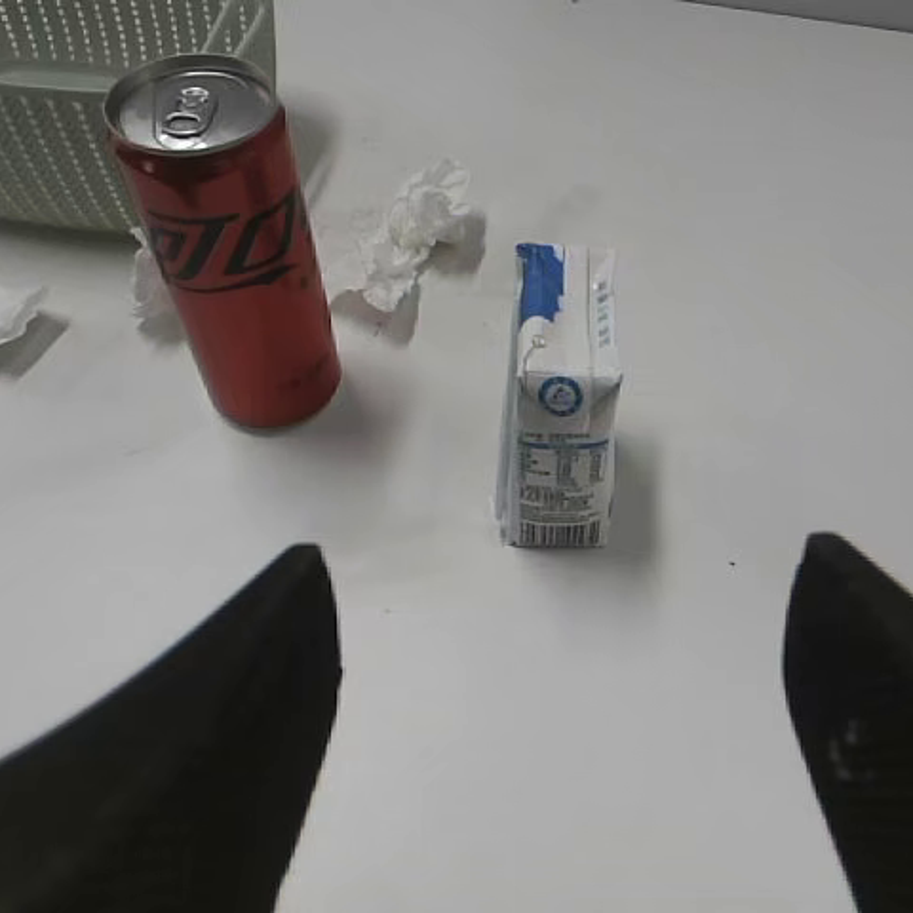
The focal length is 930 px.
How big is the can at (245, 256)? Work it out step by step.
Physical span ≈ 14.1 cm
Opposite edges: (170, 57), (306, 416)
Span in the image = √((306 − 170)² + (416 − 57)²) = 384 px
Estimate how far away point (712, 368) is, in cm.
42.1
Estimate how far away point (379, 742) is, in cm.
30.8
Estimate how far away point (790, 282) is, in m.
0.46
